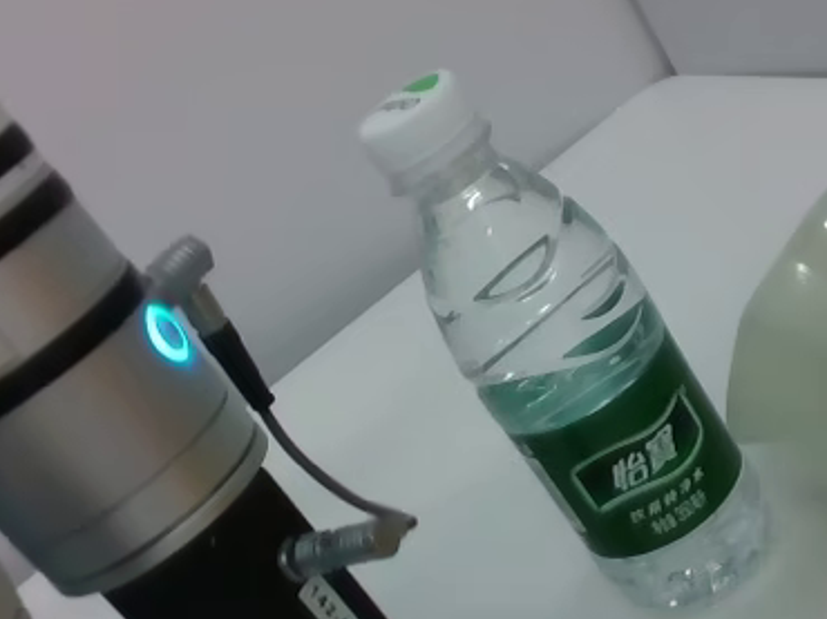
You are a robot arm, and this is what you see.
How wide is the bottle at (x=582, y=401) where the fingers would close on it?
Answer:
Approximately 2.3 in.
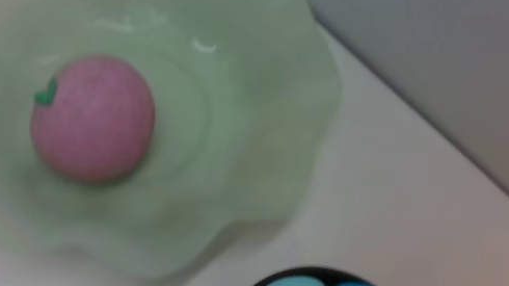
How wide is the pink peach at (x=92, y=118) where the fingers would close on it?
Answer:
Approximately 2.4 in.
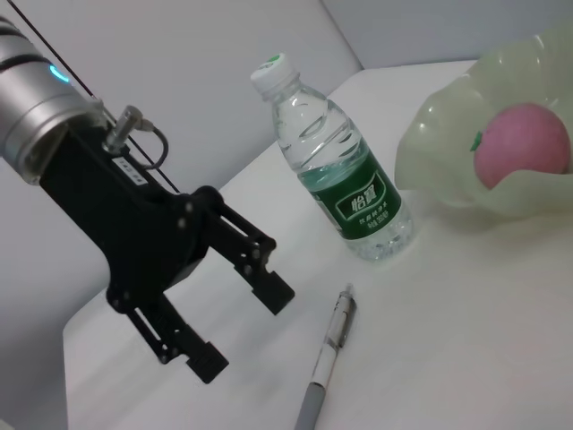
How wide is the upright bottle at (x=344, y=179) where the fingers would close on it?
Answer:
Approximately 2.3 in.
